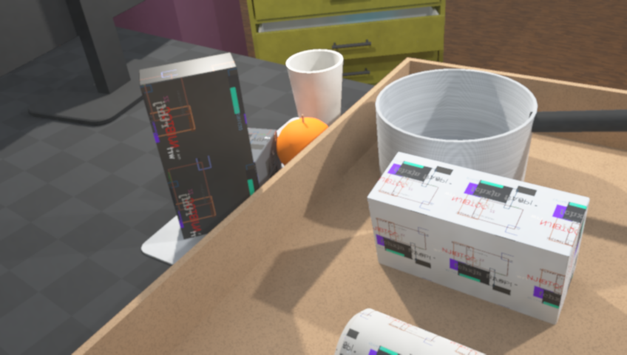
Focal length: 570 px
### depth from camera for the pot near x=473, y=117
~70.8 centimetres

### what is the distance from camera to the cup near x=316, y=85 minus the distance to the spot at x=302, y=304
~18.0 centimetres

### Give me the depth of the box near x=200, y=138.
~55.7 centimetres

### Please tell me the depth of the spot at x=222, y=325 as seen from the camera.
~51.0 centimetres

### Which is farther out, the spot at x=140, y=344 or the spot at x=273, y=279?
The spot at x=273, y=279

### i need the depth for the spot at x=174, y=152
~55.7 centimetres

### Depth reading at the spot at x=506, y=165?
~57.8 centimetres

